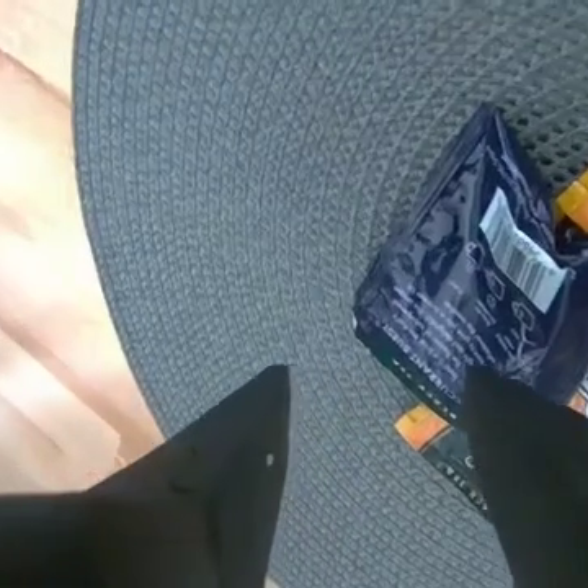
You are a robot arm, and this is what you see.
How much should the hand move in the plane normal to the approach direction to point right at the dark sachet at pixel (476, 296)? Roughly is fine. 1 inch right / 0 inches up.
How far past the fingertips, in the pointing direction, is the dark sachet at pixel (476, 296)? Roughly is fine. About 1 inch.
